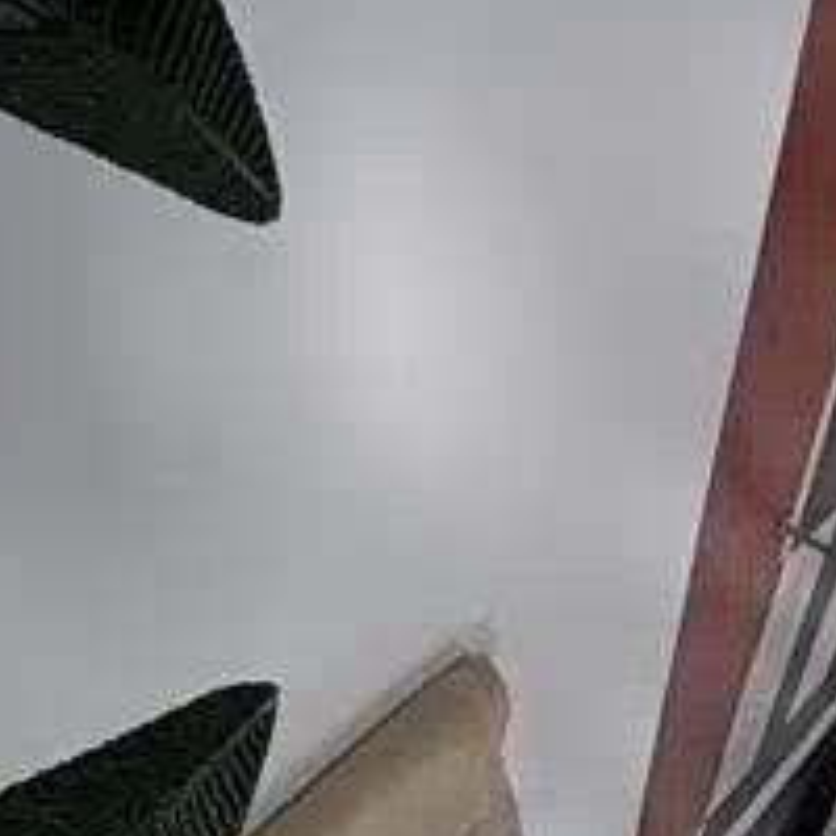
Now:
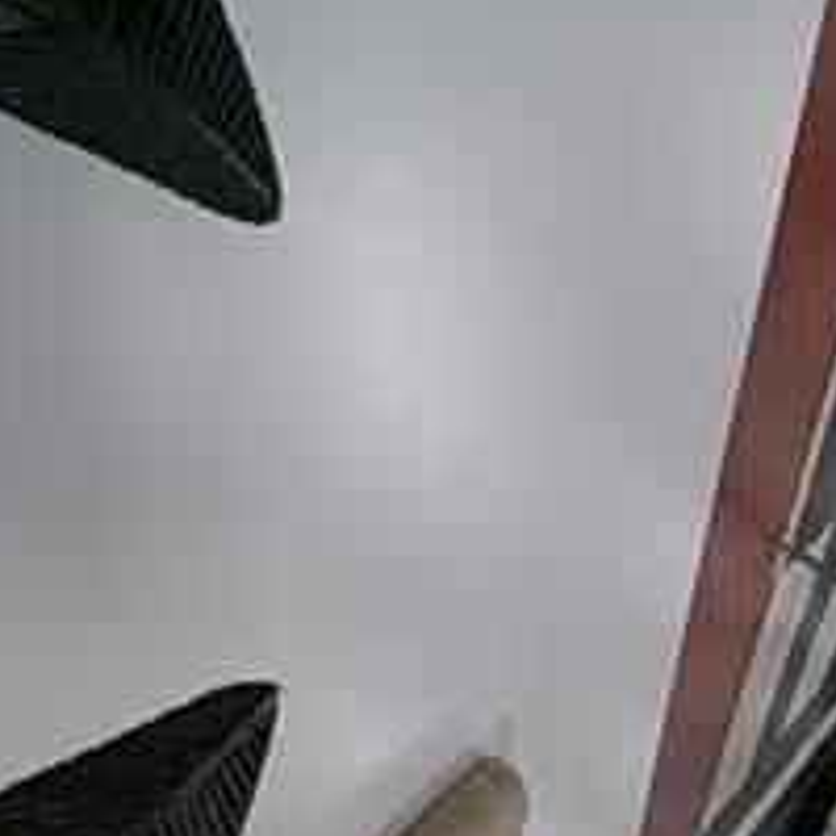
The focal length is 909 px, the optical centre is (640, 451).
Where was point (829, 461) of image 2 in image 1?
[835, 447]
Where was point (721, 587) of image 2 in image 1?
[727, 571]
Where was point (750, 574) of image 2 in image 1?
[754, 554]
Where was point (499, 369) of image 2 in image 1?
[501, 313]
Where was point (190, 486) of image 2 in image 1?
[204, 411]
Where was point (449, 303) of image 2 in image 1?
[451, 243]
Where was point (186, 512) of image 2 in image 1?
[200, 435]
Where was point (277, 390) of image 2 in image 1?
[287, 320]
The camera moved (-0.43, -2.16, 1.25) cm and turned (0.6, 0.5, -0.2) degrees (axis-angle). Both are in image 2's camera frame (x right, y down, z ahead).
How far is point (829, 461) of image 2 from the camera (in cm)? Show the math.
Same point in image 1: (835, 447)
Lens distortion: small
With the camera's turn undone = (835, 447) rotated by (-0.6, -0.5, 0.2) degrees = (827, 457)
Parallax in y = 457 − 461 = -4 px, too small to triangulate
Depth ≈ 373.0 cm
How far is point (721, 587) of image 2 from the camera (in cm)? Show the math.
Same point in image 1: (727, 571)
Lens distortion: small
With the camera's turn undone = (727, 571) rotated by (-0.6, -0.5, 0.2) degrees = (719, 581)
Parallax in y = 581 − 587 = -6 px, too small to triangulate
Depth ≈ 344.0 cm
